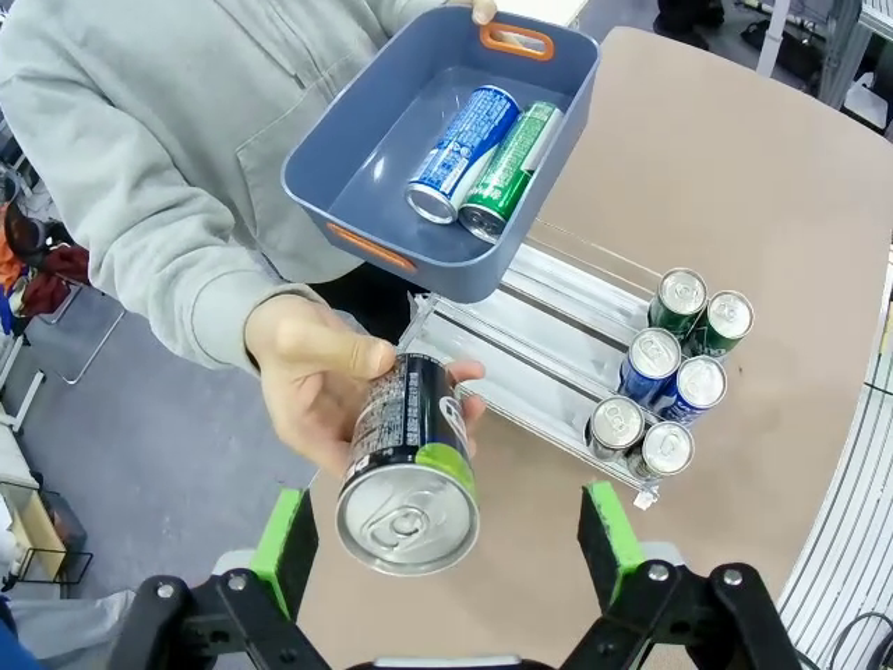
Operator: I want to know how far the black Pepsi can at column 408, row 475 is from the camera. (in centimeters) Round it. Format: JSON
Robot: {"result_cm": 18}
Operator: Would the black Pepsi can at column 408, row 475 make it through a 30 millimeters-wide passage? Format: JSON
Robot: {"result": false}
